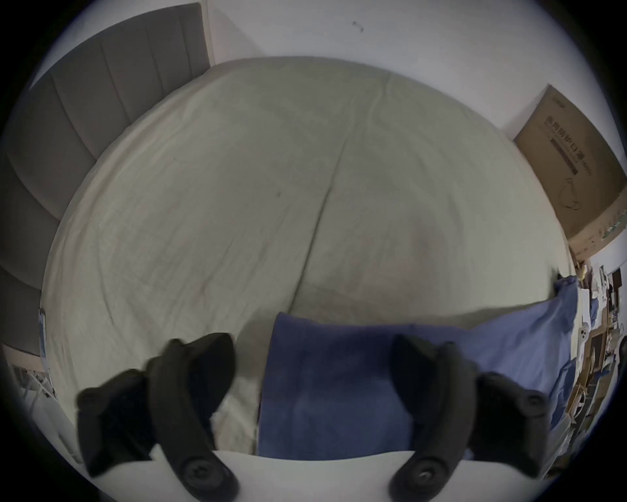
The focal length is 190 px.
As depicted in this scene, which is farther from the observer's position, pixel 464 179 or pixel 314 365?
pixel 464 179

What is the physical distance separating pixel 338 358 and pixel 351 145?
0.20m

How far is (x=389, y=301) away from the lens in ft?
0.39

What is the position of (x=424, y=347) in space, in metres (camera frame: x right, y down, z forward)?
(0.055, 0.048, 0.074)

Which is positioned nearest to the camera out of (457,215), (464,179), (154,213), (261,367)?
(261,367)

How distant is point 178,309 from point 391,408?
16.1 centimetres

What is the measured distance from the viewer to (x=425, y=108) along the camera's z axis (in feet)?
0.88

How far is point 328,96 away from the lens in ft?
0.76

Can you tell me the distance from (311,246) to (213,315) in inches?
3.23

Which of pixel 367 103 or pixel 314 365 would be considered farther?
pixel 367 103

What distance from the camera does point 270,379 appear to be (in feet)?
0.31

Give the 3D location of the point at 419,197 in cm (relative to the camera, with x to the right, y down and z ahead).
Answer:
(10.2, -5.3, 15.6)

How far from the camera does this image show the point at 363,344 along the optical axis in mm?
106

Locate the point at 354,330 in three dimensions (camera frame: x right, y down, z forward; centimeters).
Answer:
(2.6, 5.0, 10.9)

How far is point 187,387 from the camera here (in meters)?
0.04

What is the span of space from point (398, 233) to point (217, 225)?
0.14 meters

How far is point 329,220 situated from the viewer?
0.14m

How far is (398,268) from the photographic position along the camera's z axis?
12.7 centimetres

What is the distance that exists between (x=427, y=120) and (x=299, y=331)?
1.243 feet

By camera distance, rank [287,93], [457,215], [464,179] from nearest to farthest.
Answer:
[457,215], [464,179], [287,93]

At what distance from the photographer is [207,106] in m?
0.21

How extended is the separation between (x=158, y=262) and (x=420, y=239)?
21.6 cm

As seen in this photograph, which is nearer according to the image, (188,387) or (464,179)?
(188,387)
